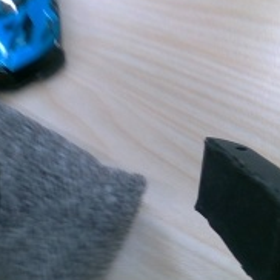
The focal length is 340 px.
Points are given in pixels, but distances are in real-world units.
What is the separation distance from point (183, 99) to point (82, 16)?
8.0 cm

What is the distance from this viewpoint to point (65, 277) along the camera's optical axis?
9.5cm

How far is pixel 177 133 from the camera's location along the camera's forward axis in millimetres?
164

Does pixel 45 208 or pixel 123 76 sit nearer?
pixel 45 208

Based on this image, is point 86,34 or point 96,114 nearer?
point 96,114

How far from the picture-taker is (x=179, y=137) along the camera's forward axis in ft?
0.535

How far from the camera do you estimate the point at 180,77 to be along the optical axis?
0.599 feet

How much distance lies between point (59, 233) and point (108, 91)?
0.291ft

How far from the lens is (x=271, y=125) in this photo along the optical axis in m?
0.175

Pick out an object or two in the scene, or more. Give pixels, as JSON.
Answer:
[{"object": "cloth", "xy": [8, 217]}]

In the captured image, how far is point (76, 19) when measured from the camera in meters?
0.195

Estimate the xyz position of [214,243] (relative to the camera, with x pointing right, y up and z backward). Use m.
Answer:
(0.028, -0.041, -0.140)

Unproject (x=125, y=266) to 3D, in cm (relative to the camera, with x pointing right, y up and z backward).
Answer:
(-0.6, -4.9, -13.0)

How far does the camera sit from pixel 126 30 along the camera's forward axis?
19.5 cm

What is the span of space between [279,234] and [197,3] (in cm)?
17.4

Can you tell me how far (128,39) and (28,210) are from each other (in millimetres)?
121

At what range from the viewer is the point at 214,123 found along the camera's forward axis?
0.558ft

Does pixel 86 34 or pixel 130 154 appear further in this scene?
pixel 86 34
